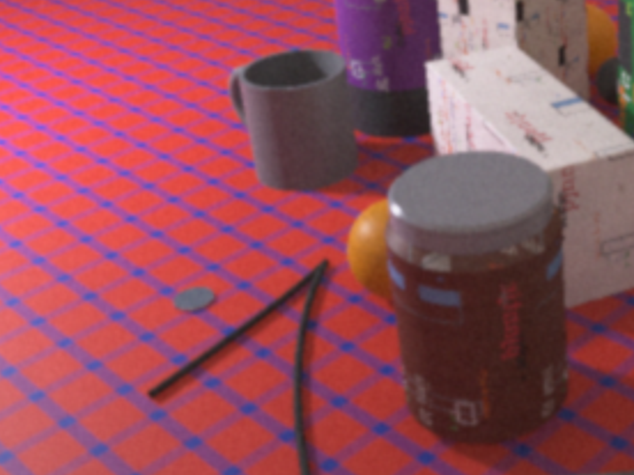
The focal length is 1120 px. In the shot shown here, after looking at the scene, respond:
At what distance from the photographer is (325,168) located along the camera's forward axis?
790 mm

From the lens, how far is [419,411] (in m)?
0.554

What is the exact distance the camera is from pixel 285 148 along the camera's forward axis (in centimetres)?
78.1

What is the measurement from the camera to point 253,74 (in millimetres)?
810

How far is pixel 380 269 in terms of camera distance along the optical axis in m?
0.632

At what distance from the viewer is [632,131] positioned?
67.0 cm

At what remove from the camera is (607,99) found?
834mm
